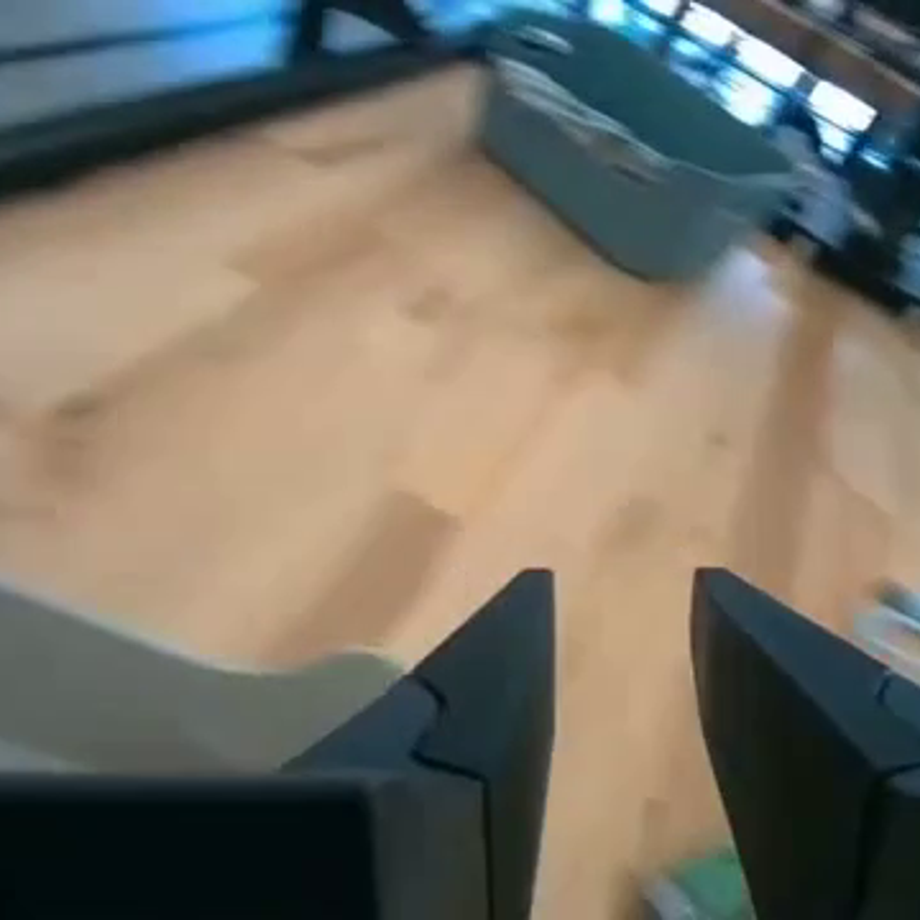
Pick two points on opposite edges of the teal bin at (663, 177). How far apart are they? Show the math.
Actual size ≈ 19.7 cm
Edge pixels: (487, 50), (739, 237)
Size in pixels = √((739 − 487)² + (237 − 50)²) = 314 px
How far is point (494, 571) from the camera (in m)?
0.294
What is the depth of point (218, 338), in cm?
32.0
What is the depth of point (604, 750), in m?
0.260
